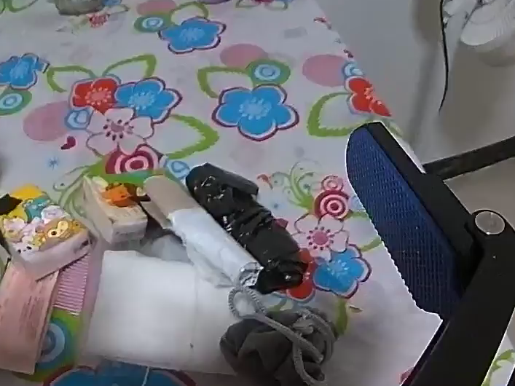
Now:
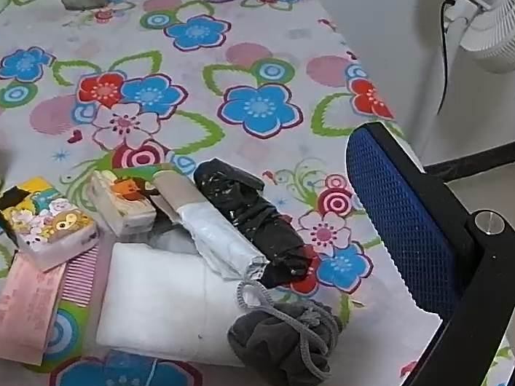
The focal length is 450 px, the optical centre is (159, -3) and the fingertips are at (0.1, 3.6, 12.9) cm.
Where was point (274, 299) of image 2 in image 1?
[267, 306]
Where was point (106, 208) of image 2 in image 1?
[96, 215]
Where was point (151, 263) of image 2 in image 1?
[141, 271]
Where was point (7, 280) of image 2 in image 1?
[0, 288]
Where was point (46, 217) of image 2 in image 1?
[37, 225]
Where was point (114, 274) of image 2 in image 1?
[104, 282]
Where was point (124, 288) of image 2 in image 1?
[115, 296]
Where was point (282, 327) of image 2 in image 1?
[274, 335]
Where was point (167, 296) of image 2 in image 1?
[157, 305]
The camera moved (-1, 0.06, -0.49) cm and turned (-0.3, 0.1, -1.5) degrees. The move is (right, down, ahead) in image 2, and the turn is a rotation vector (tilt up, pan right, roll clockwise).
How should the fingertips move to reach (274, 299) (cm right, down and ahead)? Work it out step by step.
In image 1: (267, 306)
Lens distortion: too large to triangulate
Depth by eye ≈ 23.0 cm
Right of the camera ≈ 7.2 cm
Down from the camera ≈ 19.0 cm
Offset = (right, down, depth) - fingertips = (7.2, 19.0, 23.0) - (0.1, 3.6, 12.9) = (7.1, 15.4, 10.1) cm
Would closing now pinch that exact spot? no
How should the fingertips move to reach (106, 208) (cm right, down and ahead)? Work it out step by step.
In image 1: (96, 215)
Lens distortion: too large to triangulate
Depth by eye ≈ 27.6 cm
Right of the camera ≈ -3.5 cm
Down from the camera ≈ 14.1 cm
Offset = (right, down, depth) - fingertips = (-3.5, 14.1, 27.6) - (0.1, 3.6, 12.9) = (-3.6, 10.5, 14.7) cm
Would closing now pinch that exact spot? no
